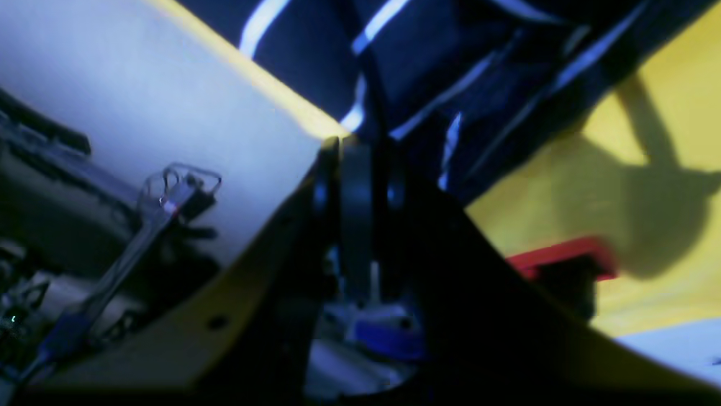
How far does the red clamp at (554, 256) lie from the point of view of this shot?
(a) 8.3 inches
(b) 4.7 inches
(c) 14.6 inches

(a) 8.3 inches

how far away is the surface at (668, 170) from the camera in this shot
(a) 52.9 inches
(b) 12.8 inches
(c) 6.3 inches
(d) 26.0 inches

(c) 6.3 inches

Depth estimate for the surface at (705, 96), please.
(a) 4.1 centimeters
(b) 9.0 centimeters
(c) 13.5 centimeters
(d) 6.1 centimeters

(c) 13.5 centimeters

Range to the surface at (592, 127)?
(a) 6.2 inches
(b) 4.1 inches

(a) 6.2 inches

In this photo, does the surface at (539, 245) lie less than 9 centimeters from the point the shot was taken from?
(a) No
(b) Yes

(a) No

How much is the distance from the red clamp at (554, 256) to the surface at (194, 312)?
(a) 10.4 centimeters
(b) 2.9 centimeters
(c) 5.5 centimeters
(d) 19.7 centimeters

(d) 19.7 centimeters

